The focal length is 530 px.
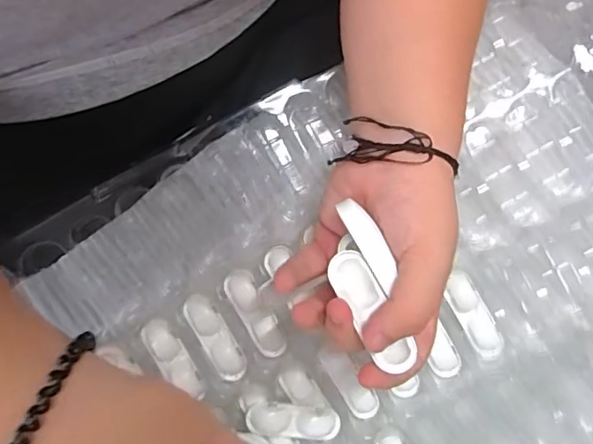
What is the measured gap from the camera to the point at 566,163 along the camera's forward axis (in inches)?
13.58

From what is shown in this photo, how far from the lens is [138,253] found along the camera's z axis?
1.179ft

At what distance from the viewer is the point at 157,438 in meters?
0.256

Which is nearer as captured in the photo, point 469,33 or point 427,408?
point 469,33

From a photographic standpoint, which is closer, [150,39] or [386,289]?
[386,289]

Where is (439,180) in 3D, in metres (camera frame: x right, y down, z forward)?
(0.078, -0.024, 0.286)

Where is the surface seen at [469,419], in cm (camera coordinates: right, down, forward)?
(11.9, 13.3, 38.1)

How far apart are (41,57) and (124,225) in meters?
0.122

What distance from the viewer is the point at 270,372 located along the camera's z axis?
0.368 metres

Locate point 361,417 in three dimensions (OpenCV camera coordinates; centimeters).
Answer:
(4.5, 13.2, 38.1)

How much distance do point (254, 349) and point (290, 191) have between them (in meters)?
0.109

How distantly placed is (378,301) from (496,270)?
120mm

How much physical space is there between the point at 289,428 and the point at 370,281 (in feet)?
0.456

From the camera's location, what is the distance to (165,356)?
36.1 centimetres

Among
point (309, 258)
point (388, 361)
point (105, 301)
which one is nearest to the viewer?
point (388, 361)

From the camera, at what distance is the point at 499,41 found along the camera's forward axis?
1.147 ft

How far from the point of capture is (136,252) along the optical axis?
35.9cm

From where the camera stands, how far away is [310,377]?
37.1 cm

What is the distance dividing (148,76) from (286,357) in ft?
0.672

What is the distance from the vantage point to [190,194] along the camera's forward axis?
0.357 m

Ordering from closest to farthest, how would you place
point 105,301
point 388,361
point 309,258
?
1. point 388,361
2. point 309,258
3. point 105,301

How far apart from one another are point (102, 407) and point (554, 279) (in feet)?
0.925
